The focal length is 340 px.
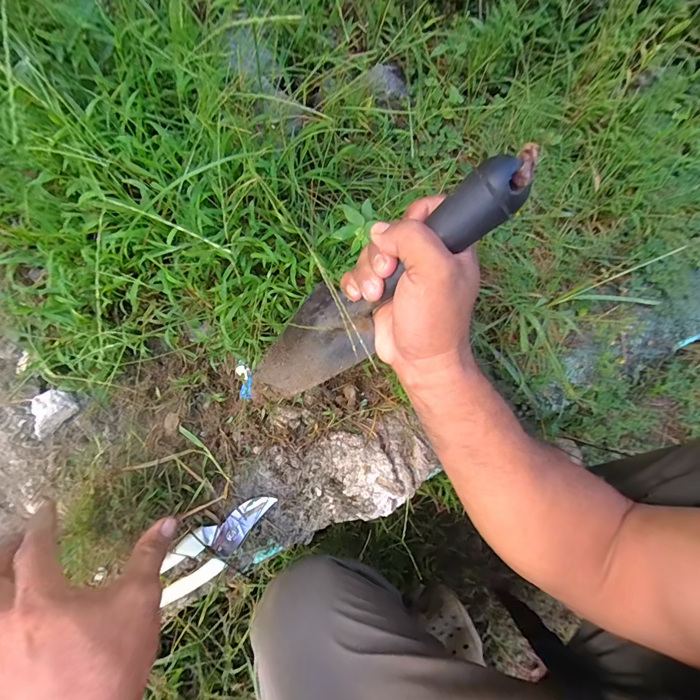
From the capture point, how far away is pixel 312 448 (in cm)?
35.2

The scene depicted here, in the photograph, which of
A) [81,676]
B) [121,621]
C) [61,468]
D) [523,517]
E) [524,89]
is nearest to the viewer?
[81,676]

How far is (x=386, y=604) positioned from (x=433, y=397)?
253 mm

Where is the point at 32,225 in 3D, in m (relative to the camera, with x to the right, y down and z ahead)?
(-0.269, -0.106, 0.290)

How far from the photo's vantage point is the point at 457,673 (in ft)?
0.985

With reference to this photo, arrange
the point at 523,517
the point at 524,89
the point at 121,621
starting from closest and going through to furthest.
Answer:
1. the point at 121,621
2. the point at 523,517
3. the point at 524,89

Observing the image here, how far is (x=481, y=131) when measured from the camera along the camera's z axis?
0.427 m

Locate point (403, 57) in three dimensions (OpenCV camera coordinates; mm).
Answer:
(66, -358, 419)

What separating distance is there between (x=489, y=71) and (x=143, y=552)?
600 millimetres

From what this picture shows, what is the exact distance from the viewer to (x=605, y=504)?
0.257 m

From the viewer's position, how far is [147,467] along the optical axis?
1.065 ft

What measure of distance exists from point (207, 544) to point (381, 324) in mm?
267

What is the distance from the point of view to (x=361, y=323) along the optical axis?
0.266 meters

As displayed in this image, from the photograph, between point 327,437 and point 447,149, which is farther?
point 447,149

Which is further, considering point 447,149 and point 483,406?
point 447,149

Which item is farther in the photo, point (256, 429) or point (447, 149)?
point (447, 149)

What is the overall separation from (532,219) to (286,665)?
1.699 ft

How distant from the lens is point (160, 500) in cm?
30.8

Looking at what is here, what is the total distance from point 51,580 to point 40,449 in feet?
0.581

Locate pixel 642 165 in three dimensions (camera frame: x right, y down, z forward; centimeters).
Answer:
(32.5, -20.5, 38.1)

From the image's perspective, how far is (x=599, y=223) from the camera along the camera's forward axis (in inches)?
16.33

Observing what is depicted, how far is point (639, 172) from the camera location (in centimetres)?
38.3

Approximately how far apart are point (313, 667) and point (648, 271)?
1.772 ft
